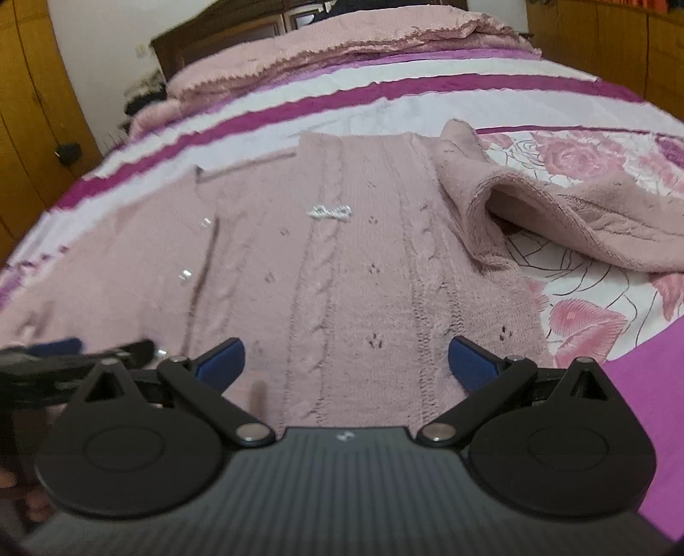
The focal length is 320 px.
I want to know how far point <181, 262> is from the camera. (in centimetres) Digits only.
23.9
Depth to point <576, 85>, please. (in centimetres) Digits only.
48.7
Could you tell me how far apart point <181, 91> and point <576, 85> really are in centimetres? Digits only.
123.4
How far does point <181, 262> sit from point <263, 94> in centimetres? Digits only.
73.3
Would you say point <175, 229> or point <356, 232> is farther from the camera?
point <175, 229>
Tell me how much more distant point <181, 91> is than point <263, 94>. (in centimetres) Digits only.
14.6
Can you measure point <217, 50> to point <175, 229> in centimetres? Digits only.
200.0
